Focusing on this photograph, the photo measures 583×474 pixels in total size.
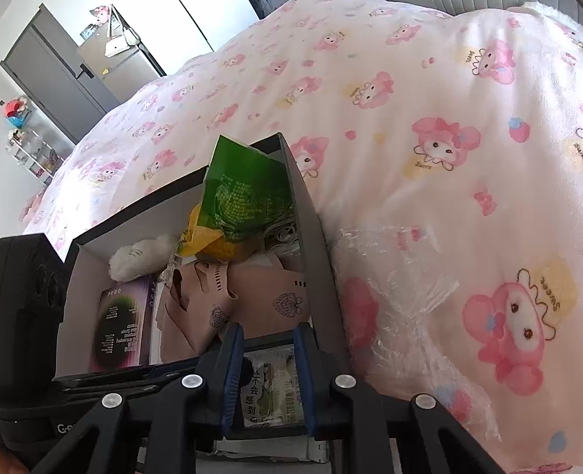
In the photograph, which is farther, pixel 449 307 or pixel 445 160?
pixel 445 160

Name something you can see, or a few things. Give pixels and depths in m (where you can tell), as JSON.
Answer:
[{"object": "grey wardrobe", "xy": [55, 72]}, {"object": "purple box", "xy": [121, 333], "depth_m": 0.237}, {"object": "beige-pink cloth", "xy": [255, 285], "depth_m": 0.193}, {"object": "green snack bag", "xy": [247, 190], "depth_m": 0.181}, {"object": "white plush", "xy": [134, 259], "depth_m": 0.260}, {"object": "pink cartoon quilt", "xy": [447, 138], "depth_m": 0.246}]

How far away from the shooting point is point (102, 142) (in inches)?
30.86

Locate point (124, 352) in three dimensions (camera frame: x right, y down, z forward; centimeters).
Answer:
(-17.4, 11.9, 22.1)

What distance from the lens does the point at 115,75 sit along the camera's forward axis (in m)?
1.506

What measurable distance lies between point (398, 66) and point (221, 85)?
1.623ft

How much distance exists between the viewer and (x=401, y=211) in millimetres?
236

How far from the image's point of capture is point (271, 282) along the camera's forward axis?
19.4 centimetres

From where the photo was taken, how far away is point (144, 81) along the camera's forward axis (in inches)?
63.83

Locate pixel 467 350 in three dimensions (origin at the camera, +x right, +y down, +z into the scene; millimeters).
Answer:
(125, 74, 145)

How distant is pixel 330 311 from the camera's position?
0.168 metres

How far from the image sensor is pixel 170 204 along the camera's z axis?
0.824ft

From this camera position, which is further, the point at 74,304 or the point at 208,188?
the point at 74,304

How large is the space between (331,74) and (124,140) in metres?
0.627

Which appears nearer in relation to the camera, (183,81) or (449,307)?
(449,307)

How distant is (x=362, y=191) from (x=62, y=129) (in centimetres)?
335.2

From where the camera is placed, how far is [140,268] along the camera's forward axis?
263 millimetres
